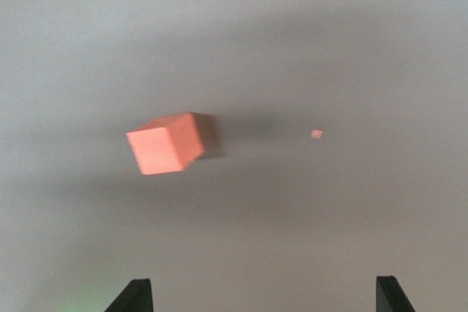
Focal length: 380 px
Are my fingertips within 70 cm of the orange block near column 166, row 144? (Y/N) Y
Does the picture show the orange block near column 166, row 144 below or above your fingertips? above
